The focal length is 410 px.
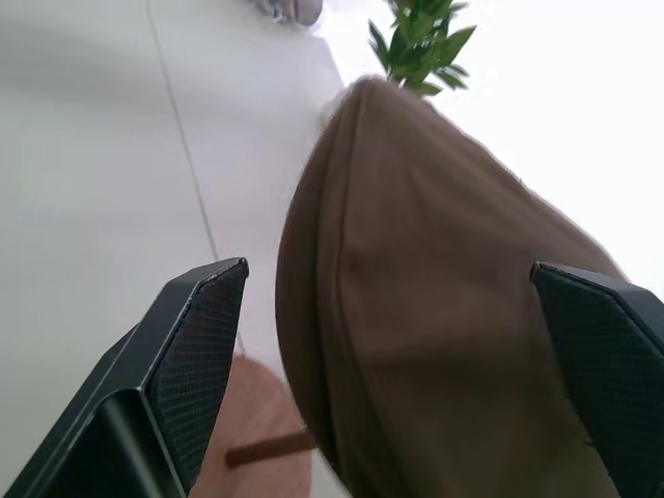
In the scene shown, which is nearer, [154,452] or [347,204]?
[154,452]

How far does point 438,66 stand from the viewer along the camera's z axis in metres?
0.636

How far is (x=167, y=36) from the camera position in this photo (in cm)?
45.7

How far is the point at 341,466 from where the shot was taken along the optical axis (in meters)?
0.098

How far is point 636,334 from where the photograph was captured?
6.8 cm

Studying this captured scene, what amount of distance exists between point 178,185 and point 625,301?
1.167 ft

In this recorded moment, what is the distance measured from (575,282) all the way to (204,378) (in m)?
0.079

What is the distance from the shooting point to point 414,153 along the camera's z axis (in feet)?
0.428

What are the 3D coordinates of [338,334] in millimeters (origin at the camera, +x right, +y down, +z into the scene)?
(3, 21, 100)

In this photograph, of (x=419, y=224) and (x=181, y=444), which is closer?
(x=181, y=444)

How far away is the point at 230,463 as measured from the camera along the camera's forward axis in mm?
278

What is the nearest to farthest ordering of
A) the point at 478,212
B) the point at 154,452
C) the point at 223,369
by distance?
1. the point at 154,452
2. the point at 223,369
3. the point at 478,212

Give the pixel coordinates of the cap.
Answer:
(415,310)

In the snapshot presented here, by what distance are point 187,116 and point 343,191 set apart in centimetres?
36.0

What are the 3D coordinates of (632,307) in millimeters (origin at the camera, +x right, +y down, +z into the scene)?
(54, 11, 72)

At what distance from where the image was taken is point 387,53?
0.591 m

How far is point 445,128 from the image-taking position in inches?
5.68

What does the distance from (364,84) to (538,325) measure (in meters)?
0.091
